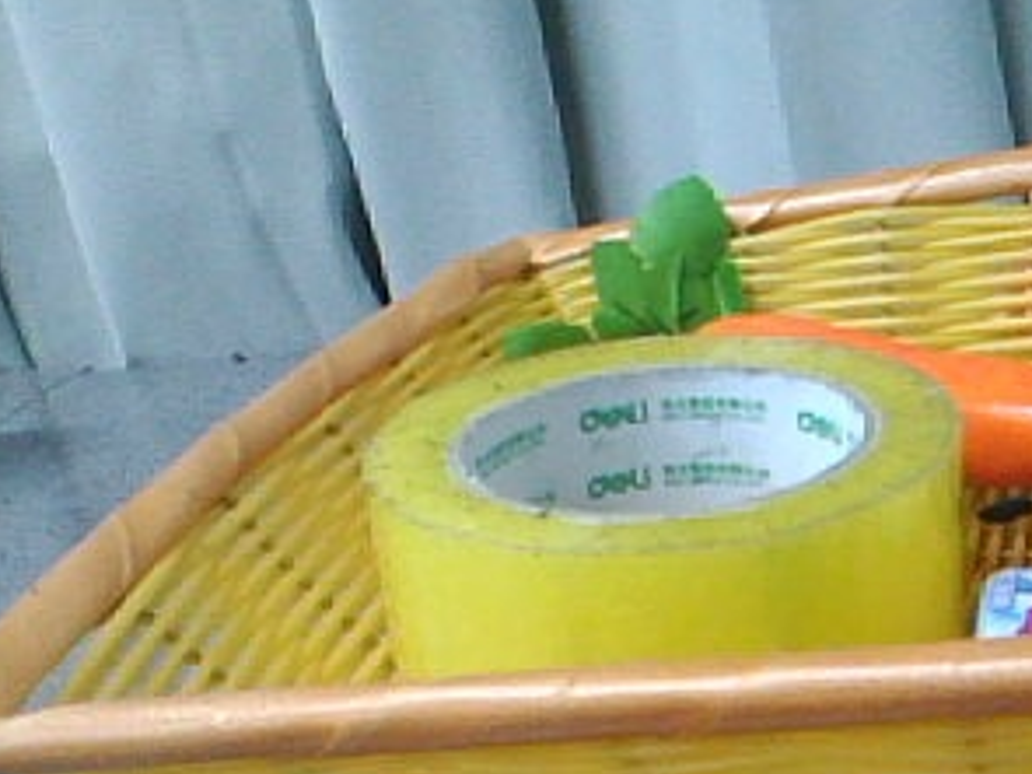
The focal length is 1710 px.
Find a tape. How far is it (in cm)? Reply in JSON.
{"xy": [669, 530], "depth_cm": 27.7}
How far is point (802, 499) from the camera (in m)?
0.285
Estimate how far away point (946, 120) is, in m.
0.604
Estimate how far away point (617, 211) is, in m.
0.652
